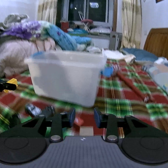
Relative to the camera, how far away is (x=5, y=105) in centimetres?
25.9

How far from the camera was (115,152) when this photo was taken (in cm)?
4.1

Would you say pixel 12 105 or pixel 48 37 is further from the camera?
pixel 48 37

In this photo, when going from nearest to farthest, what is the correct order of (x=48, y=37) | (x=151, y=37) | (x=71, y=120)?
(x=71, y=120)
(x=48, y=37)
(x=151, y=37)

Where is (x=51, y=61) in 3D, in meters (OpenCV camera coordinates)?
(-0.091, -0.063, 0.256)

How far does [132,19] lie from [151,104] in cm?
206.2

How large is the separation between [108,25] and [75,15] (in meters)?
1.05

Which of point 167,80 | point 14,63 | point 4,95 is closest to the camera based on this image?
point 4,95

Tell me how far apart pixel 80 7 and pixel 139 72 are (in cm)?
282.9

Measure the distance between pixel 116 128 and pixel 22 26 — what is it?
743 mm

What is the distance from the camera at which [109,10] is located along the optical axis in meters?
2.13

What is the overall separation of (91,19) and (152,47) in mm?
2070

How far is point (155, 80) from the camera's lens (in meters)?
0.50

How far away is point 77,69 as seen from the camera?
0.819ft

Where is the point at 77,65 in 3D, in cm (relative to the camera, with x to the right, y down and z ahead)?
(-1.7, -4.7, 23.9)

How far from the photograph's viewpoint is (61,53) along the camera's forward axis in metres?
0.42

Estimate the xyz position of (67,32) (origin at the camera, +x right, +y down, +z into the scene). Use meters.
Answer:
(-0.423, -1.293, 2.149)

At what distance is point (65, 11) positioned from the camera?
7.685 ft

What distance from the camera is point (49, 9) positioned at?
167.5cm

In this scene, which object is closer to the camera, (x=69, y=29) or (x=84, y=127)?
(x=84, y=127)

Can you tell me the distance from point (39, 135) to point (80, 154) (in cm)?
3.1

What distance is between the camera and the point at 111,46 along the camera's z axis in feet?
6.77

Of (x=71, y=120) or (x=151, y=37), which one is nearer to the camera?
(x=71, y=120)
